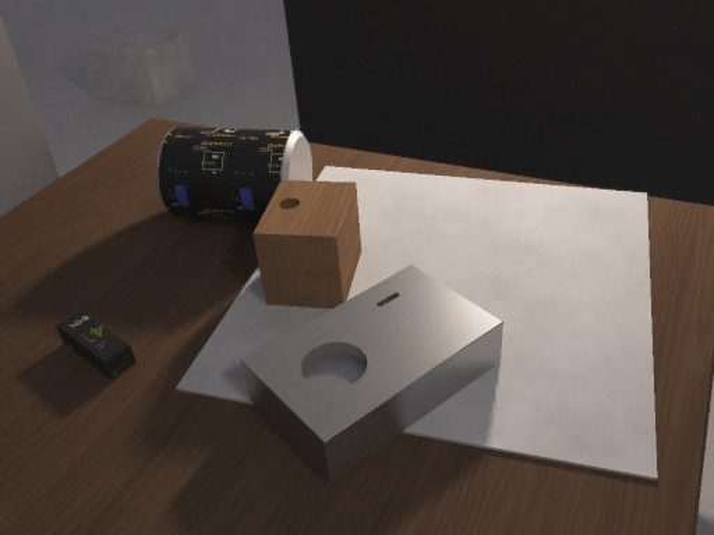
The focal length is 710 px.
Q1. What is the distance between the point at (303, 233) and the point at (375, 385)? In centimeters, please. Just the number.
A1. 12

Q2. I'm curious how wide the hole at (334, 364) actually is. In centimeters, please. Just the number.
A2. 4

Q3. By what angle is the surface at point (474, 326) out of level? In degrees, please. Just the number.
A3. 0

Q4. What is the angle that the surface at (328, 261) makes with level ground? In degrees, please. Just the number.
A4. 90

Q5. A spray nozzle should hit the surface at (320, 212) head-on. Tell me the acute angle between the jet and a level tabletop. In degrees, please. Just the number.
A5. 90

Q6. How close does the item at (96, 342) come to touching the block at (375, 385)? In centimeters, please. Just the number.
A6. 9

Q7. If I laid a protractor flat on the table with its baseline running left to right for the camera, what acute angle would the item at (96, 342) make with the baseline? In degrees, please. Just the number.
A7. 41

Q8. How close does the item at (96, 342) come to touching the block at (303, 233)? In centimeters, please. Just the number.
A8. 9

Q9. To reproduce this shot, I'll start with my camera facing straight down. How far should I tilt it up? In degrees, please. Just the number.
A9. 53

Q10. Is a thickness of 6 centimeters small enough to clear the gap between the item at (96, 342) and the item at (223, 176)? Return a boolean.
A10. True

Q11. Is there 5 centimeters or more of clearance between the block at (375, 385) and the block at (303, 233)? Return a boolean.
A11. False

